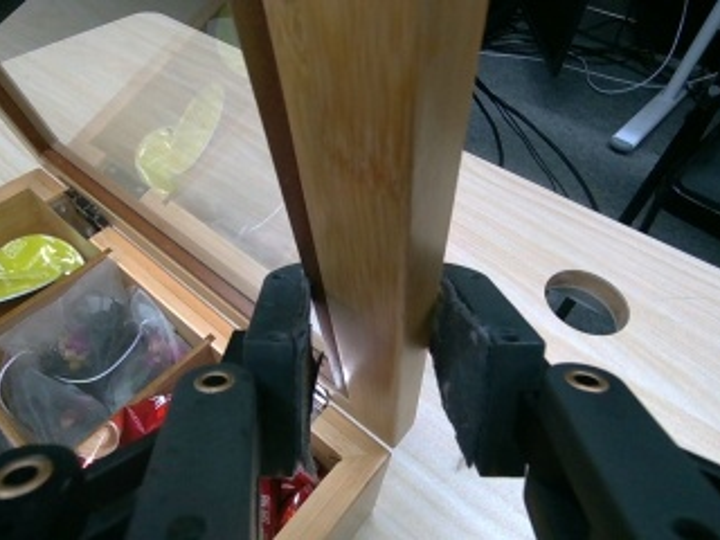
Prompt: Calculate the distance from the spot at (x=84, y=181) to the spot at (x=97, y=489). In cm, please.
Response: 21.2

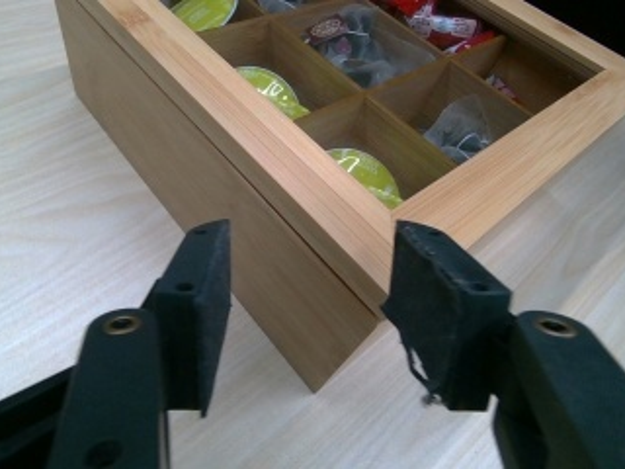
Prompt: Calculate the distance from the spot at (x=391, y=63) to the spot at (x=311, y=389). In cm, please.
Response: 17.9

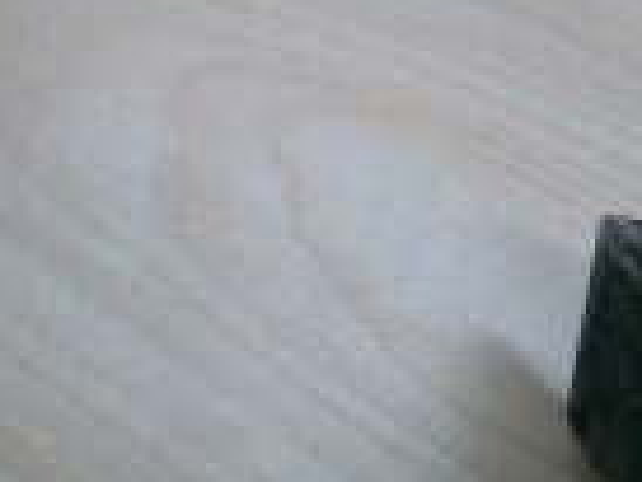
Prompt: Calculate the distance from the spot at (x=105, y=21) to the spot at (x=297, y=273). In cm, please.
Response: 4.0

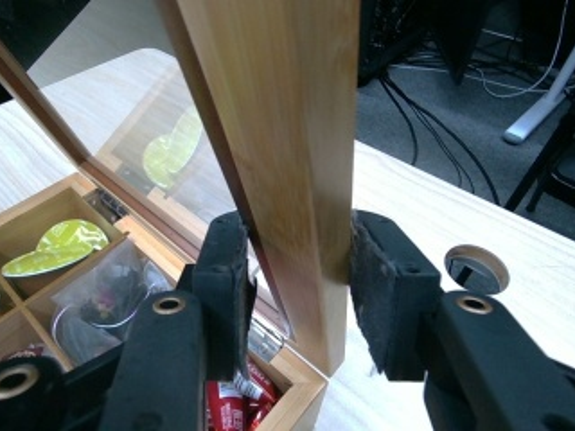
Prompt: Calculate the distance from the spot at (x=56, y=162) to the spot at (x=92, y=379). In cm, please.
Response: 40.5

